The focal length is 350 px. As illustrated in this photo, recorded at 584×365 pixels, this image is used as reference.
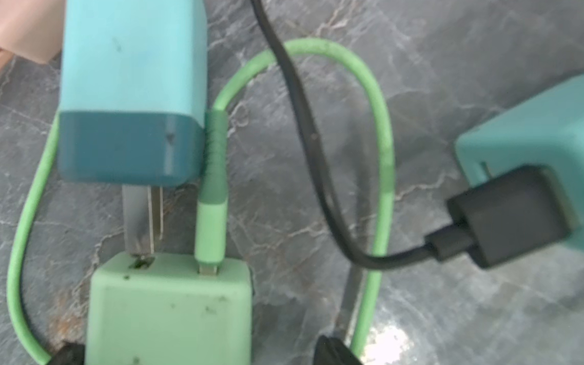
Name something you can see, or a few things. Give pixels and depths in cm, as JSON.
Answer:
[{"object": "mint-green charger plug", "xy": [168, 349], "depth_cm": 7.4}]

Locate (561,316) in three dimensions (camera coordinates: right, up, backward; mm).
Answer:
(70, -34, -119)

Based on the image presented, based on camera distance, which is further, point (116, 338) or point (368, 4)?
point (368, 4)

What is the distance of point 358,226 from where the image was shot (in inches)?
4.29

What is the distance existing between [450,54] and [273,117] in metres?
0.05

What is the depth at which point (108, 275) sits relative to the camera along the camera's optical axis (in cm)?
7.4

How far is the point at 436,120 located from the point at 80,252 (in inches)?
4.39

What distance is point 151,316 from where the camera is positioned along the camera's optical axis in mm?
74

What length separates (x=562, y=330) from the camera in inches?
4.71

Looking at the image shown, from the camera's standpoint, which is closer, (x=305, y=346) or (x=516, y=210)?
(x=516, y=210)

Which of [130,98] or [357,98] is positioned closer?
[130,98]

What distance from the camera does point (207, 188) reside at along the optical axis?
0.08 m

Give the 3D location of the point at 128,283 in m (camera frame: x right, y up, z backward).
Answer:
(-0.037, -0.022, -0.074)

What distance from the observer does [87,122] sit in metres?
0.06

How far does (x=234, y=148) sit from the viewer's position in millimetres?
102

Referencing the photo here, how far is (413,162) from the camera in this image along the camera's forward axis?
0.360 feet
